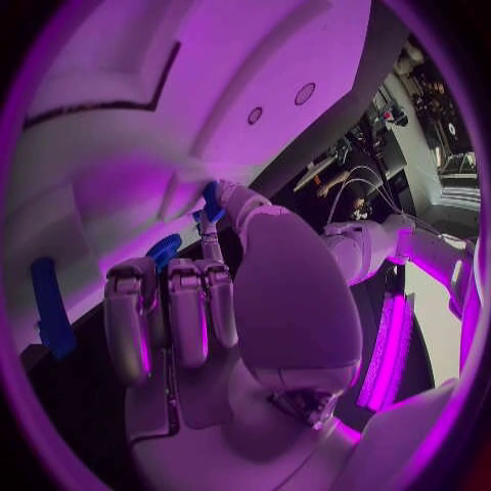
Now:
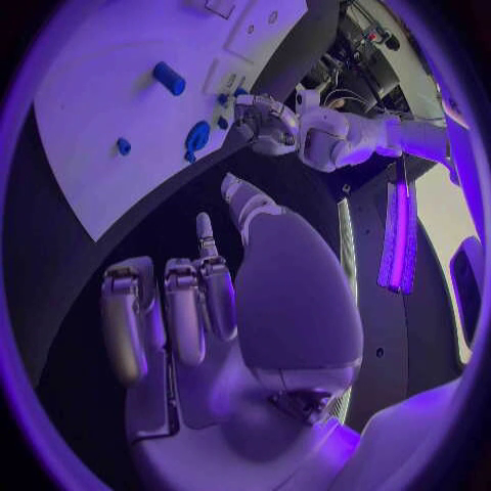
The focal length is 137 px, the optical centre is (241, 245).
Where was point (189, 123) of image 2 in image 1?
[146, 246]
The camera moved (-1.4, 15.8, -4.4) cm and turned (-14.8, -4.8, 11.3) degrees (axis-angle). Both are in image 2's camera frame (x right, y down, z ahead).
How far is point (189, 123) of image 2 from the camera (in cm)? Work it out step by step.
Same point in image 1: (146, 246)
Lens distortion: too large to triangulate
Estimated depth ~ 19.7 cm
